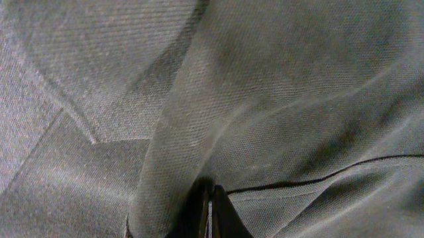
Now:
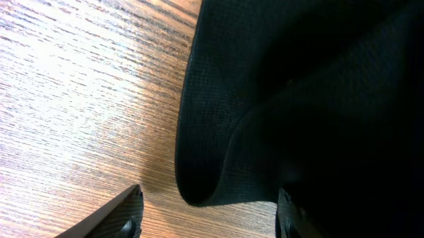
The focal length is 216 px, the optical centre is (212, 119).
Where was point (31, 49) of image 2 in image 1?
out of view
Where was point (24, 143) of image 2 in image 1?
out of view
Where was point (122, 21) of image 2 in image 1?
out of view
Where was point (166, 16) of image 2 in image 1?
out of view
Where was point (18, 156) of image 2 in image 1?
out of view
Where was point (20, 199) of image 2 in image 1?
out of view
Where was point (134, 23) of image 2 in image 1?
out of view
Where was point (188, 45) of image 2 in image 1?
out of view
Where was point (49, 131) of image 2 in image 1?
out of view
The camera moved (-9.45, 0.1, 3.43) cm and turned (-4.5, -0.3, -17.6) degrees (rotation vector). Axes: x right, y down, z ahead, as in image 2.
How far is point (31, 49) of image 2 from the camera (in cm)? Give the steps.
In image 1: out of view, so can't triangulate
Depth ≈ 6.5 cm
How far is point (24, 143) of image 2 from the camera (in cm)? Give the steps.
In image 1: out of view, so can't triangulate
Depth ≈ 8.8 cm
